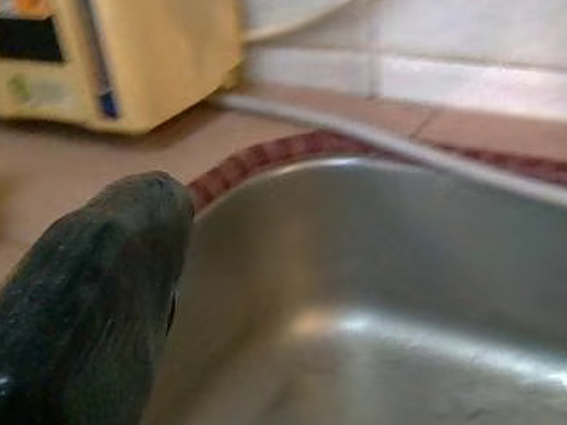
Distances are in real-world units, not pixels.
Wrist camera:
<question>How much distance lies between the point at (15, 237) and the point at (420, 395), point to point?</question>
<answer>27.3cm</answer>
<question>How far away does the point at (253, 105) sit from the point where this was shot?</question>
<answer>49.0cm</answer>
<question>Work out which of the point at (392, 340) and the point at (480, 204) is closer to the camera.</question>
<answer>The point at (480, 204)</answer>
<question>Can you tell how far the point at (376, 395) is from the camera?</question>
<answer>43.6cm</answer>
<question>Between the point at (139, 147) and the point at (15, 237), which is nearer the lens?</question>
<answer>The point at (15, 237)</answer>
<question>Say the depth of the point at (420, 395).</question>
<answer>43.0cm</answer>
